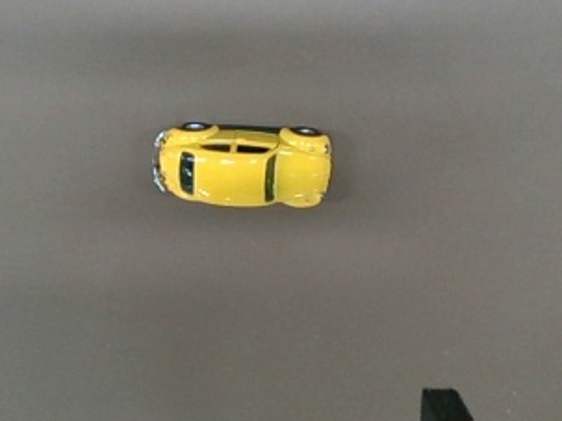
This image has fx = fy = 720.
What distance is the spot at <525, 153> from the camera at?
Roughly 45.4cm.
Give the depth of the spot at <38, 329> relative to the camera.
Roughly 50.5cm.
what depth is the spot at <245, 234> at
Roughly 47.6cm.
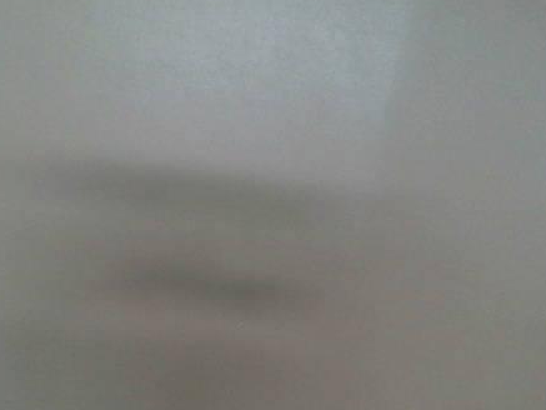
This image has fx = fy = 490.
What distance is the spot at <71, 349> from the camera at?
Roughly 48.1cm.
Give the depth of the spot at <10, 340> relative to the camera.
Roughly 47.5cm.
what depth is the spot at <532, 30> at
Roughly 45.2cm.
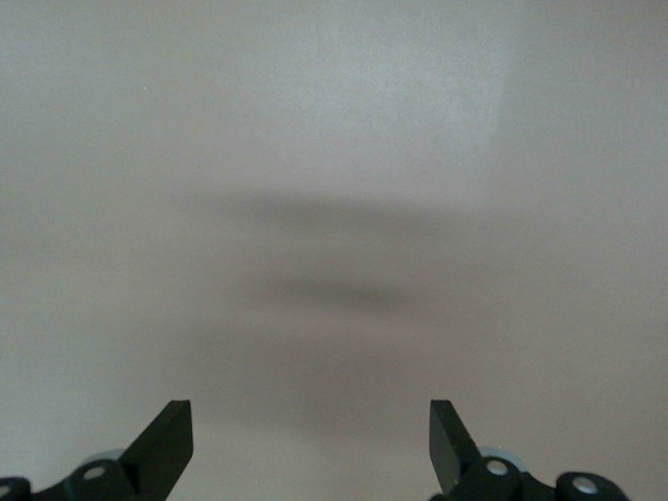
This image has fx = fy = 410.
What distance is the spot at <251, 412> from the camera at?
Roughly 54.4cm.
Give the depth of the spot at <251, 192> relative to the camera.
Roughly 46.2cm.
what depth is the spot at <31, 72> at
Roughly 44.4cm.
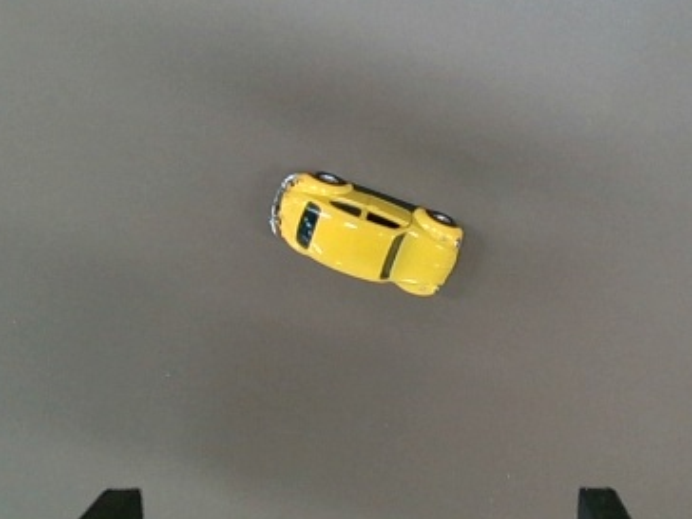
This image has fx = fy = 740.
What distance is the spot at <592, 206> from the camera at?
Roughly 41.4cm.
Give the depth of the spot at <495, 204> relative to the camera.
Roughly 42.1cm.
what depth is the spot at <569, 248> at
Roughly 42.5cm.
